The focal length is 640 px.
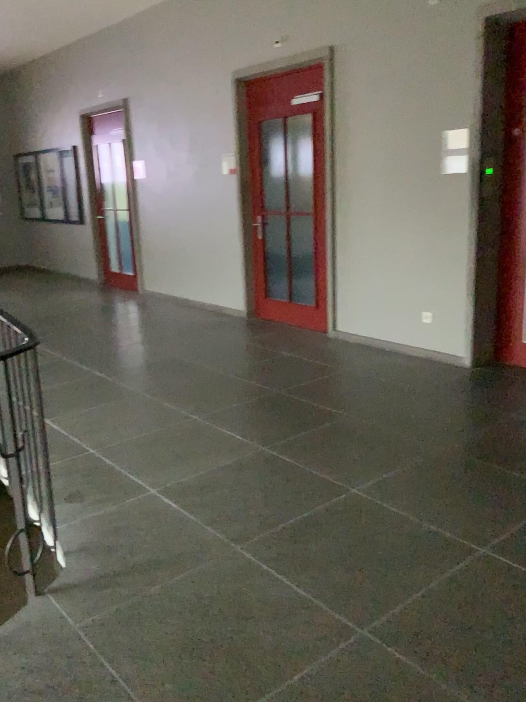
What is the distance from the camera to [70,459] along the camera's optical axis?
3.51 metres

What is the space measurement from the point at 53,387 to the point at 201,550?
101 inches

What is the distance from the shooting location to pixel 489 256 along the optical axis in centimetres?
472

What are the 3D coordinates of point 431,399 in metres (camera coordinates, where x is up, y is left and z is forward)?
(-0.31, -1.09, 4.18)

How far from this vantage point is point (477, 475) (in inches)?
123

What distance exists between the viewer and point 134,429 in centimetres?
392

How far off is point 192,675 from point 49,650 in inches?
19.0

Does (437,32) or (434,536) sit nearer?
(434,536)

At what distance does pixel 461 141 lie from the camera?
4455 millimetres

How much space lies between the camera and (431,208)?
187 inches

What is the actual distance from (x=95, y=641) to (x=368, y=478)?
151 centimetres

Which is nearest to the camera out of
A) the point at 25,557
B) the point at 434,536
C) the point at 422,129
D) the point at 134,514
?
the point at 25,557

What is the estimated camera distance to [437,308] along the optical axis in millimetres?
4882

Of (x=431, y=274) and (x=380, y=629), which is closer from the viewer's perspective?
(x=380, y=629)

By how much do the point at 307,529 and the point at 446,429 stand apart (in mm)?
1338

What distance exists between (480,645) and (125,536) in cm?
144

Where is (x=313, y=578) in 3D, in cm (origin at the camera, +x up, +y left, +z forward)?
(-83, -19, 239)

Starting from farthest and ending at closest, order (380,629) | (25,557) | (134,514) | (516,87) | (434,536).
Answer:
(516,87) > (134,514) > (434,536) > (25,557) > (380,629)

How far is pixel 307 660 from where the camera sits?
6.54 feet

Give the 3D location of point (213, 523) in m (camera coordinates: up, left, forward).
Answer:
(-0.74, 0.21, 2.80)

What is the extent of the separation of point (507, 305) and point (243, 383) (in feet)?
6.57

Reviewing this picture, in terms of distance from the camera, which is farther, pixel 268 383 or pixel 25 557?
pixel 268 383

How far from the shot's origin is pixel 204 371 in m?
4.96
